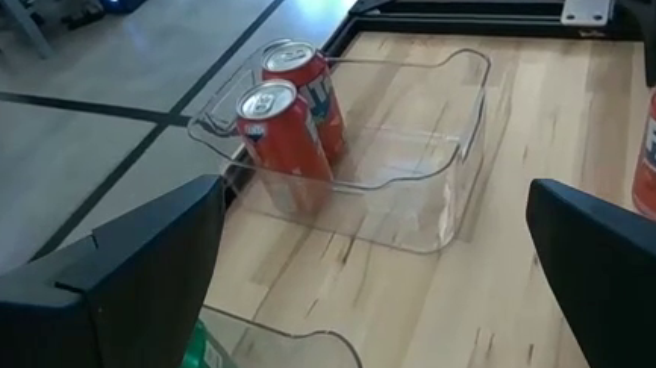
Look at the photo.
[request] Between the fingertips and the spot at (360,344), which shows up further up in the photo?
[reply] the fingertips
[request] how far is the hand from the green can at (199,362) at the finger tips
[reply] approx. 21.9 centimetres
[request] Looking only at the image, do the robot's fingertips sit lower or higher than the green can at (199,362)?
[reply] higher
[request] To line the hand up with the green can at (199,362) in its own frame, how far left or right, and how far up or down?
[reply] 8.6 centimetres left, then 16.7 centimetres down
